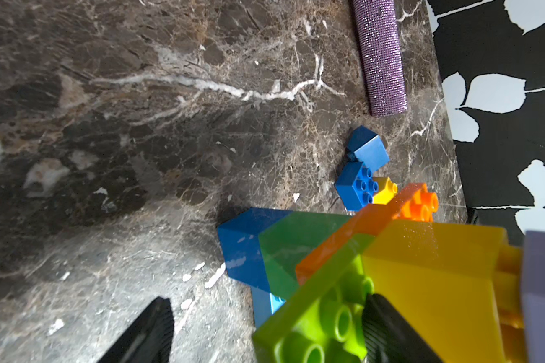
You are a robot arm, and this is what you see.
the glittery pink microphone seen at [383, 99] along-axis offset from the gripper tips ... 23.6 cm
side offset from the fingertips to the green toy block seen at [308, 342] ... Right: 1.2 cm
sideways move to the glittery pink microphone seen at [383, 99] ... Right: 13.3 cm
